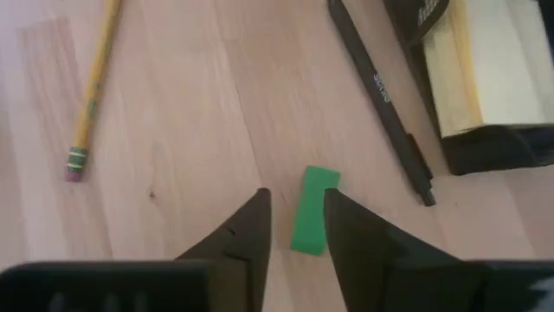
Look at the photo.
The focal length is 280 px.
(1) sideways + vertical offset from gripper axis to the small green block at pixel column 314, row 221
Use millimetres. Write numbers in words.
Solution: Right nine millimetres, down thirty-two millimetres
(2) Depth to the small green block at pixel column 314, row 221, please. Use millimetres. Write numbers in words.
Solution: One hundred fifty-three millimetres
